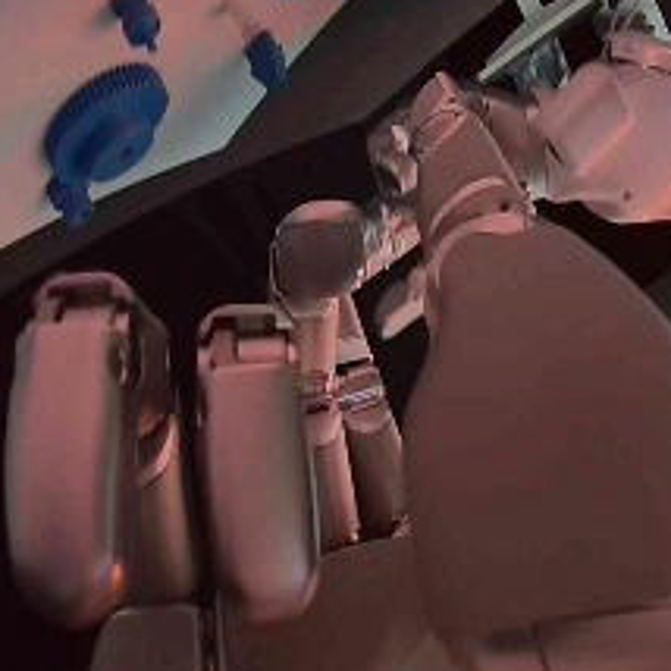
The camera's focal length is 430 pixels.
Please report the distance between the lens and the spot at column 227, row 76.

24 centimeters.

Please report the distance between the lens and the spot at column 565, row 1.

113 centimeters.

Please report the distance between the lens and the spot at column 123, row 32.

13 centimeters.

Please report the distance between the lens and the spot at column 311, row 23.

25 centimeters.

